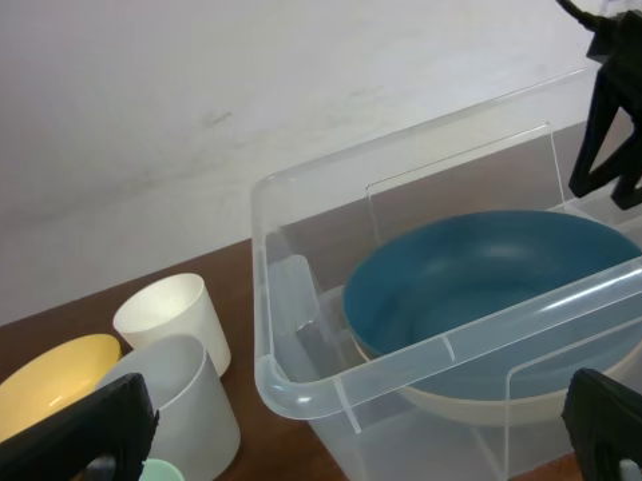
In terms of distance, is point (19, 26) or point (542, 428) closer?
point (542, 428)

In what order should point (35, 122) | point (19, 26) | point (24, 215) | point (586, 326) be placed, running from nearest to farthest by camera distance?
point (586, 326), point (19, 26), point (35, 122), point (24, 215)

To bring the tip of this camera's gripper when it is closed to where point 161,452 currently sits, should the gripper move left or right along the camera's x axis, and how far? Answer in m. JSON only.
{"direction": "left", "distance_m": 0.101}

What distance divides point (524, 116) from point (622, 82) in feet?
0.550

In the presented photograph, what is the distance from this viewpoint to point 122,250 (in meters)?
0.622

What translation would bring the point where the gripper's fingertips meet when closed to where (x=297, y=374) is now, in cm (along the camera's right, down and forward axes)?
(-1.8, 2.4, 9.4)

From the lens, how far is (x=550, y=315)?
15.5 centimetres

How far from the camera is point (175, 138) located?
0.569m

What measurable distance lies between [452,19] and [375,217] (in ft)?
1.046

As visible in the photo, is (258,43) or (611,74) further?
(258,43)

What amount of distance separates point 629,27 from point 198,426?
341mm

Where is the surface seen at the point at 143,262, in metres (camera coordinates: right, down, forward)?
(-0.245, 0.031, 0.633)

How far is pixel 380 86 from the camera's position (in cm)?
57.1

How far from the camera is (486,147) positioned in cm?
40.0

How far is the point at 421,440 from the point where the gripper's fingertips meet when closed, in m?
0.124

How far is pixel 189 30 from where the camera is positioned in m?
0.522

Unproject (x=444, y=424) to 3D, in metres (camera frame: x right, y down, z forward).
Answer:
(0.057, 0.085, 0.195)

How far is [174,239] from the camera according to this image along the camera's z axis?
0.624m

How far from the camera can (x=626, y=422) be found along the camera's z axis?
7.0 cm

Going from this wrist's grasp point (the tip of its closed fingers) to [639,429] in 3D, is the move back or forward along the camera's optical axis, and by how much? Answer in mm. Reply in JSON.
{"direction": "back", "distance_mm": 28}

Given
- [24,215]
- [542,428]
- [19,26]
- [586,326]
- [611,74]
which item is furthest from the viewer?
[24,215]

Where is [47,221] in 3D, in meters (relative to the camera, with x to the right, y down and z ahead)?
(-0.352, -0.025, 0.596)

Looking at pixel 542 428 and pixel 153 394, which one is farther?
pixel 153 394

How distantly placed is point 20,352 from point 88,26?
39.3 cm

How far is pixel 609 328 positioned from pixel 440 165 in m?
0.247

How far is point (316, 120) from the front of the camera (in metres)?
0.580

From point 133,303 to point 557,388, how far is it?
33.4 cm
